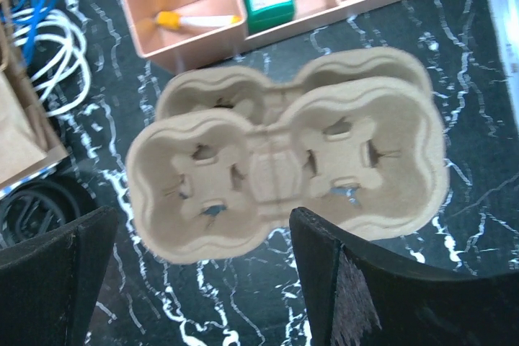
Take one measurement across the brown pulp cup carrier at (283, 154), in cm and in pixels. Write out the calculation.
Real size ≈ 21.0 cm
Opposite edges: (128, 174), (442, 135)
Size in pixels = √((442 − 128)² + (174 − 135)²) = 316 px
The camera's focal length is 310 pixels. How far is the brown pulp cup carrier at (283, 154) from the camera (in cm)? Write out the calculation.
Distance = focal length × real size ÷ size in pixels = 310 × 21.0 ÷ 316 = 20.6 cm
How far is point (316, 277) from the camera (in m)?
0.112
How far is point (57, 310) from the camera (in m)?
0.094
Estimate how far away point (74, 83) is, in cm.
33.7
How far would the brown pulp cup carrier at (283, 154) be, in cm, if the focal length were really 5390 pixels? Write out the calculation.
Distance = focal length × real size ÷ size in pixels = 5390 × 21.0 ÷ 316 = 358.2 cm
